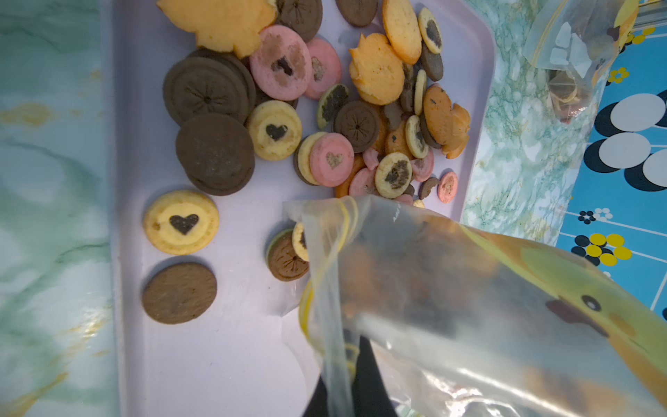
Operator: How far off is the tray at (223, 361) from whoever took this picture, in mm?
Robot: 150mm
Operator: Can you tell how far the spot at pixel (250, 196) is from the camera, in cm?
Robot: 13.8cm
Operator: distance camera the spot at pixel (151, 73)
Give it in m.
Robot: 0.103m
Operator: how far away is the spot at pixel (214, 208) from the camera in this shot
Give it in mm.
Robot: 123mm
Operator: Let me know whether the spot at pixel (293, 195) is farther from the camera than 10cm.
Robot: yes
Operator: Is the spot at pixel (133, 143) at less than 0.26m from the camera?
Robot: yes
